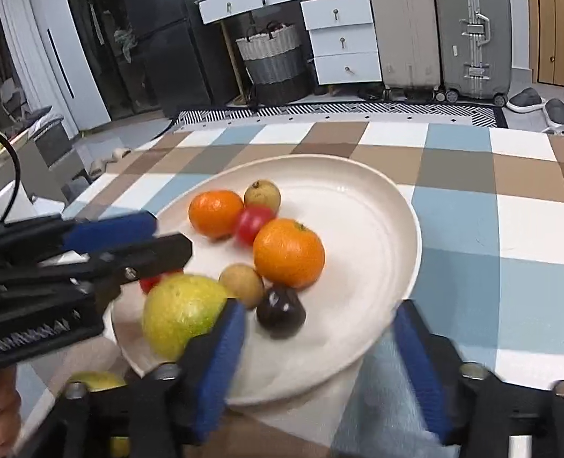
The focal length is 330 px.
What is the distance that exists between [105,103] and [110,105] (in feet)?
0.221

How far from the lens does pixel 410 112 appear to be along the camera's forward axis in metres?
1.465

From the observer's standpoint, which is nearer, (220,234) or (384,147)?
(220,234)

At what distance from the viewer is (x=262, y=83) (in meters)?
1.873

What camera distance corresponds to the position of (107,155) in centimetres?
214.0

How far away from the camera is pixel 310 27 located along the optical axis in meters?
1.528

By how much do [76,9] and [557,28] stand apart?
3.700 m

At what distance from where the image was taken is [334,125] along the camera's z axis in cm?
36.9

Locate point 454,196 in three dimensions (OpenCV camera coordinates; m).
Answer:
(0.130, -0.025, 0.224)

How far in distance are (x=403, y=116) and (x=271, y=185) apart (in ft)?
4.701

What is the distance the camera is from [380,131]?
12.99 inches

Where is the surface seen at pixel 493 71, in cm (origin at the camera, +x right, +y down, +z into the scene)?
(100.1, -77.3, 121.6)

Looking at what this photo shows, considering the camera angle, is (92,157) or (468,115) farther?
(92,157)

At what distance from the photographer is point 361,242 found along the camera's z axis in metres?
0.209

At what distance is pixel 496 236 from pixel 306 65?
194.3 cm

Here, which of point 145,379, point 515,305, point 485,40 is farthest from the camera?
point 485,40

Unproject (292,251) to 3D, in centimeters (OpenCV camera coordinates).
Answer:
(0.6, 1.2, 17.9)

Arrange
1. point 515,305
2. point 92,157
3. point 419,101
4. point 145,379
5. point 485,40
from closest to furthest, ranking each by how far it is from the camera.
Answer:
point 145,379 → point 515,305 → point 485,40 → point 419,101 → point 92,157

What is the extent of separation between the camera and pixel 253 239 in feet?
0.679

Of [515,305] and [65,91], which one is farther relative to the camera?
[65,91]

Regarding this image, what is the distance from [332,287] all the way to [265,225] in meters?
0.054

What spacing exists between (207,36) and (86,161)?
4.561 ft

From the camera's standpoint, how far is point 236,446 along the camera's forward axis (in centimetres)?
13.4
